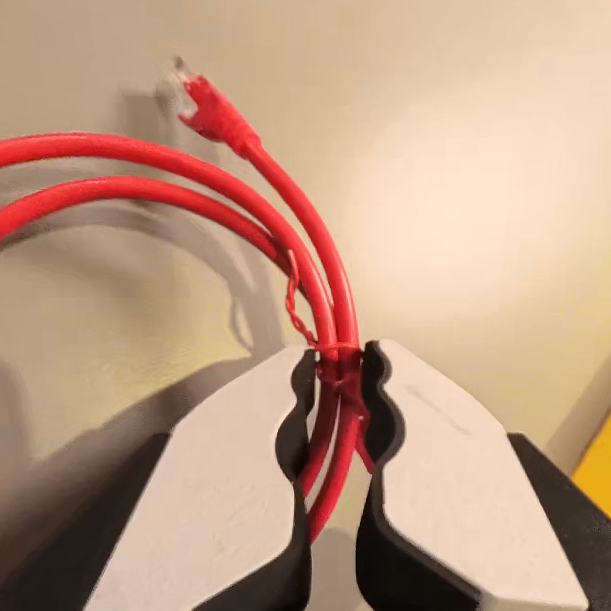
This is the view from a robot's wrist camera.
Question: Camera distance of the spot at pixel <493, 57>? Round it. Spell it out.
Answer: twenty-five centimetres

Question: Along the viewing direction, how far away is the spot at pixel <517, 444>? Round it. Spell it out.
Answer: nine centimetres

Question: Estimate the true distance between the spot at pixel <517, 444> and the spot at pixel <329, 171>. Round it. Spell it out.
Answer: fourteen centimetres

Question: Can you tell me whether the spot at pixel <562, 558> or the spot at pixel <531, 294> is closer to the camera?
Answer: the spot at pixel <562, 558>

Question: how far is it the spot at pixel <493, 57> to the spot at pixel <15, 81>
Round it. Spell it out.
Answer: twenty centimetres

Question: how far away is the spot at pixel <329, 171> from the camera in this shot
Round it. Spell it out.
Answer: twenty centimetres

